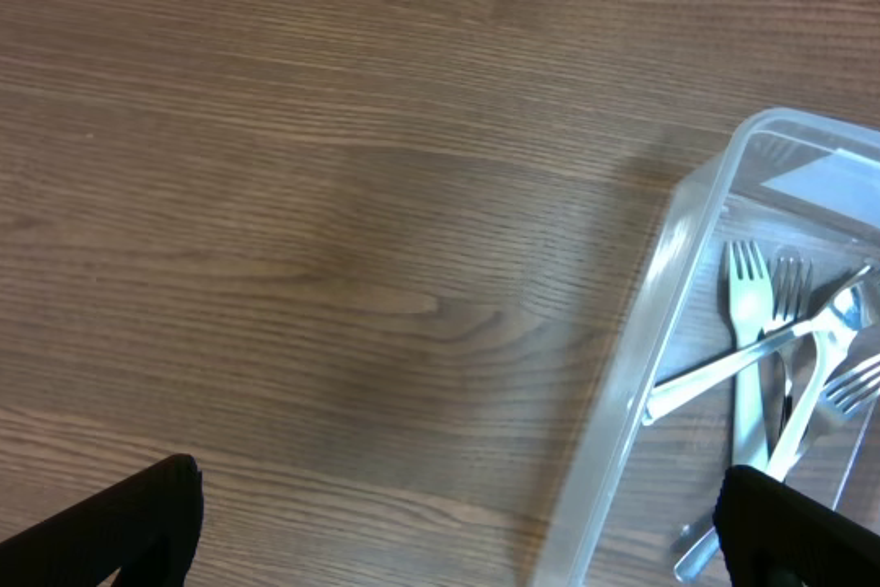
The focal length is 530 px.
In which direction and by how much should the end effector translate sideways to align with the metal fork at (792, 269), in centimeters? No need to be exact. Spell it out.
Twenty centimetres to the right
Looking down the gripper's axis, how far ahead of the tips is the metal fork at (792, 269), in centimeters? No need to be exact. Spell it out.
Twenty-three centimetres
